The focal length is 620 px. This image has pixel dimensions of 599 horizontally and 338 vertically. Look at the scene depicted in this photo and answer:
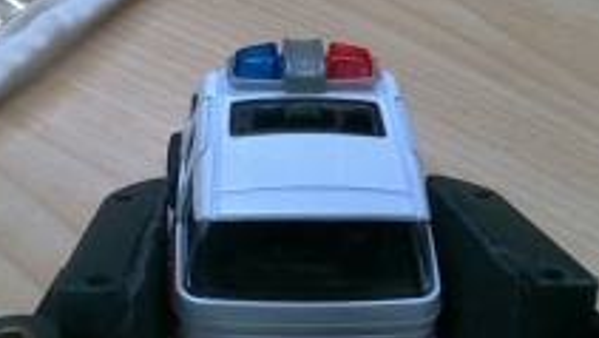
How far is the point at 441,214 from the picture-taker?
90mm

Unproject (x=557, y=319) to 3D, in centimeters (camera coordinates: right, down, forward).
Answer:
(2.8, 1.6, 6.9)

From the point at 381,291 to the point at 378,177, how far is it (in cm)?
1.4

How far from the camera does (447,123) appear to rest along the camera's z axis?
14.3 centimetres

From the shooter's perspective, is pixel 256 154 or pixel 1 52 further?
pixel 1 52

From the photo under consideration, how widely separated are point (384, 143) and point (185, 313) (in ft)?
0.11

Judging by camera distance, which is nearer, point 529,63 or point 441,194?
point 441,194

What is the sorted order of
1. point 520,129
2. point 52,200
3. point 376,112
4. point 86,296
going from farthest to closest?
point 520,129
point 52,200
point 376,112
point 86,296

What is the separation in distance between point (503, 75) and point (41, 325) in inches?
4.88

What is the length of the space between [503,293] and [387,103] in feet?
0.10

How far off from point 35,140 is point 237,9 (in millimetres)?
61

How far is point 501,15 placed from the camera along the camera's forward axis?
0.17 m

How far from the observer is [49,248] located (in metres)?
0.12

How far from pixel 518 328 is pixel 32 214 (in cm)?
9.3

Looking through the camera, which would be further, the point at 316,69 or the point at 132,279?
the point at 316,69

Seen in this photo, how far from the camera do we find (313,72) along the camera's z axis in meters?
0.09

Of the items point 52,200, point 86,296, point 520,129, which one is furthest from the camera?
point 520,129

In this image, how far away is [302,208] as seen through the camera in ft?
0.24

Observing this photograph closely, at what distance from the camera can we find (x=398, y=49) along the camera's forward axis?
0.15 meters

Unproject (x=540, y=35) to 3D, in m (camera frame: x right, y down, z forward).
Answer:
(0.061, -0.034, 0.162)

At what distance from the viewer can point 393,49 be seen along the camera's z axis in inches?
6.10

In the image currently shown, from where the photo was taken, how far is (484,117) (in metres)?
0.14

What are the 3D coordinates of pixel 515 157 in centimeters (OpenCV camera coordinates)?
(4.7, -0.2, 13.9)
